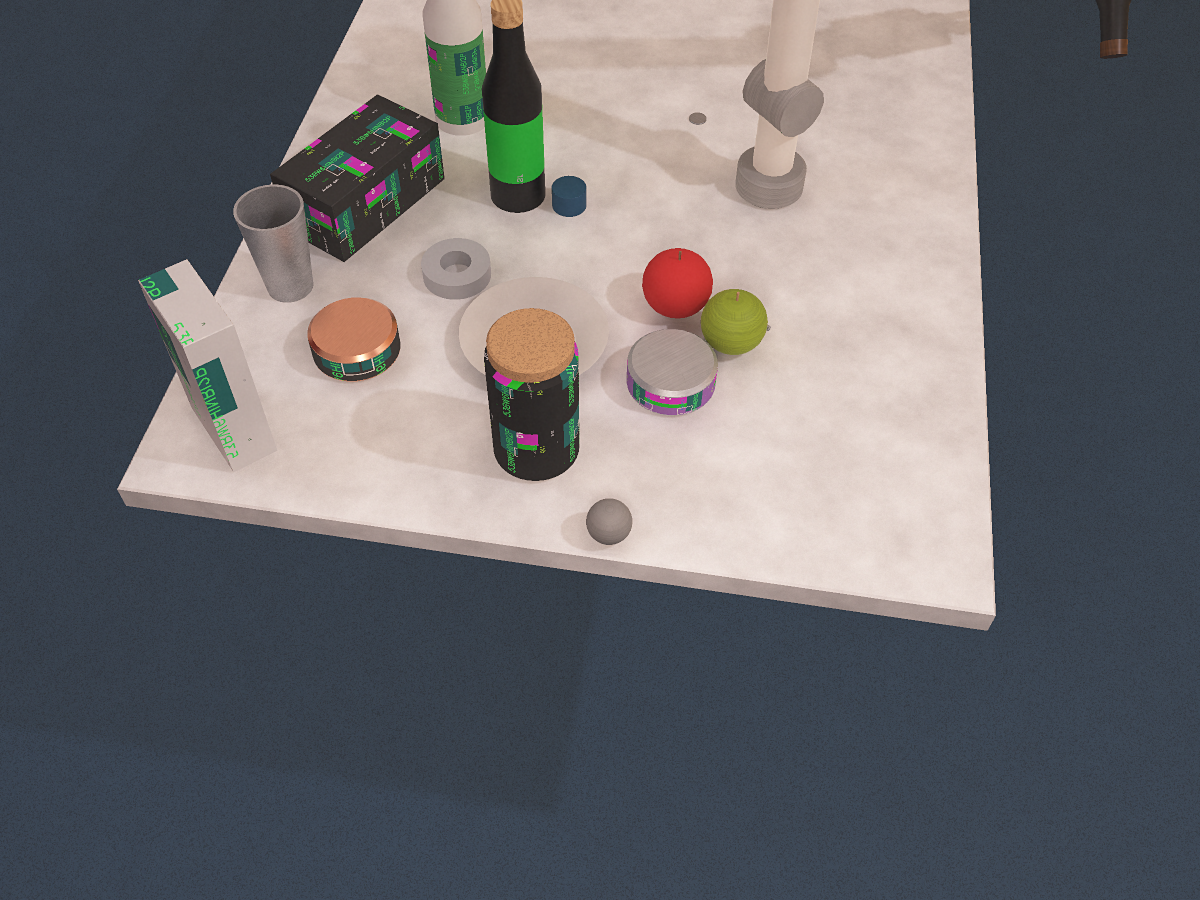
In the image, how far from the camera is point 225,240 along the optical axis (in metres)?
2.19

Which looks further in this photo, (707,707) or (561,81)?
(707,707)

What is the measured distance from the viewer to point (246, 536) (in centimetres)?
180.2

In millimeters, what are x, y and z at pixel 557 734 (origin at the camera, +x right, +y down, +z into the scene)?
(-58, 387, 1613)

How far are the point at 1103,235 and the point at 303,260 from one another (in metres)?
1.64

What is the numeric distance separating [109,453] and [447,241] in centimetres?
94.2

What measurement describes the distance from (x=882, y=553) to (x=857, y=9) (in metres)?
0.82

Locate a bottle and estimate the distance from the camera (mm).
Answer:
(513, 115), 1180 mm

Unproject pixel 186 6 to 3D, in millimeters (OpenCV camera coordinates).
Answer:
(-923, -990, 2649)

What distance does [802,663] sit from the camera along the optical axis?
66.14 inches

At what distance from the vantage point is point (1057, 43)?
2590 millimetres

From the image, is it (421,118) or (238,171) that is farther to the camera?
(238,171)

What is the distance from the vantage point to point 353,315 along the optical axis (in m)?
1.14

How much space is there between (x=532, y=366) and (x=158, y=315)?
31.3 cm

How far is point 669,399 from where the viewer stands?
1.09 meters

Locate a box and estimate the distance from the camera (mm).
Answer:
[364, 174], 1201 mm

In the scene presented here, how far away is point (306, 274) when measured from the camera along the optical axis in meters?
1.18

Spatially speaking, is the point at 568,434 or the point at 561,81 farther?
the point at 561,81

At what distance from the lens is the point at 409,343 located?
3.823ft
